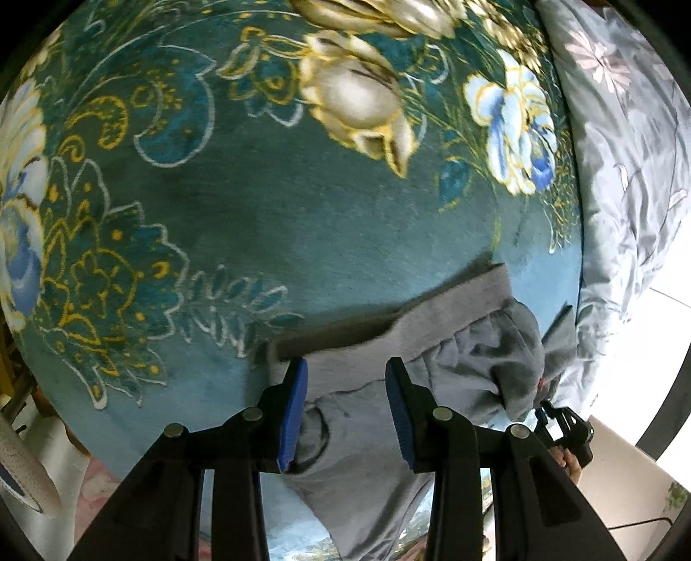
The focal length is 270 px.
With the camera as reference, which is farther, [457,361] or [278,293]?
[457,361]

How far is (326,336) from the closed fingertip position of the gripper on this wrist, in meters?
0.058

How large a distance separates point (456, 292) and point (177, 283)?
0.687 ft

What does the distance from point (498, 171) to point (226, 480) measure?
0.966 ft

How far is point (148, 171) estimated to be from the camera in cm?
11.1

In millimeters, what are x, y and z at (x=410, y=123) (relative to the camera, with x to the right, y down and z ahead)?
(50, -129, 166)

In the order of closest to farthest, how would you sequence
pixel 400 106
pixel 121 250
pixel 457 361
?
pixel 121 250 → pixel 400 106 → pixel 457 361

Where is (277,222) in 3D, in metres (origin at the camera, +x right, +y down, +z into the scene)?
(-0.041, -0.044, 0.154)

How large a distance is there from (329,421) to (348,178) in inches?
6.86

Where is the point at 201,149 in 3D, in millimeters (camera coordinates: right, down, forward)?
(-84, -85, 121)

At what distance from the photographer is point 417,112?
165mm

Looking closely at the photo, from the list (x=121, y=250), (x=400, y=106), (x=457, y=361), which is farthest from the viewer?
(x=457, y=361)

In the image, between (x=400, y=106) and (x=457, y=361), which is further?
(x=457, y=361)

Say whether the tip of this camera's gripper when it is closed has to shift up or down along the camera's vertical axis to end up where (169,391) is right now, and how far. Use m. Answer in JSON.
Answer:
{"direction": "down", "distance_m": 0.036}

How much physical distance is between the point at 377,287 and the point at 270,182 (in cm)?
10.5

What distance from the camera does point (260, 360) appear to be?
0.175 meters

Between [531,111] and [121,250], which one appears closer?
[121,250]

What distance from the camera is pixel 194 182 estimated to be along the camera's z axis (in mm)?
126

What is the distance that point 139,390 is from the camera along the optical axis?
14.1 centimetres

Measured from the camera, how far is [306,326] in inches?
7.15

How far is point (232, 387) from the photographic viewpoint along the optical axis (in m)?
0.172

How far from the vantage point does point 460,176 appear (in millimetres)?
195

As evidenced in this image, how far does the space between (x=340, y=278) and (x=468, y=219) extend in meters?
0.130

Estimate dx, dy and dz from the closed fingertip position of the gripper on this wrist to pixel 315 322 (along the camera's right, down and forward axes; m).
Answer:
(-0.021, -0.015, 0.053)

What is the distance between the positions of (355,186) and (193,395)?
0.188 metres

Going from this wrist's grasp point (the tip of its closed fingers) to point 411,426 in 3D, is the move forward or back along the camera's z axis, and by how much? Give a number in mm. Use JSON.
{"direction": "back", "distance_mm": 56}

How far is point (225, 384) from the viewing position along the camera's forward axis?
169 mm
